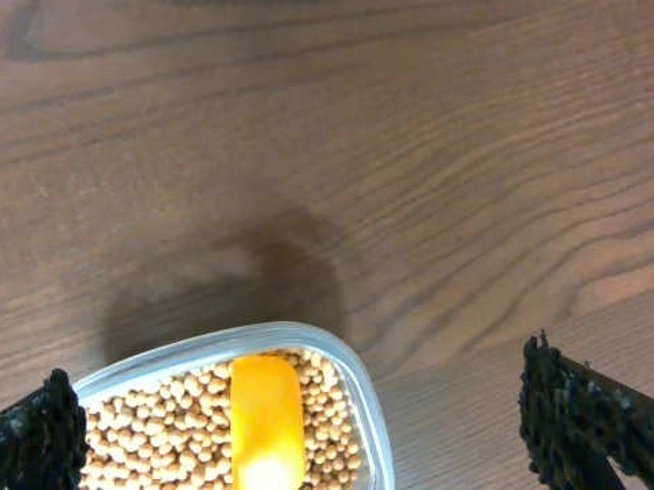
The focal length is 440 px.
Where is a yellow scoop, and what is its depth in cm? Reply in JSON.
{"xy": [269, 453], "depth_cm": 17.8}
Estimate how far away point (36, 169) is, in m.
0.256
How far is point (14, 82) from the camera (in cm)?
25.3
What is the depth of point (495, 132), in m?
0.279
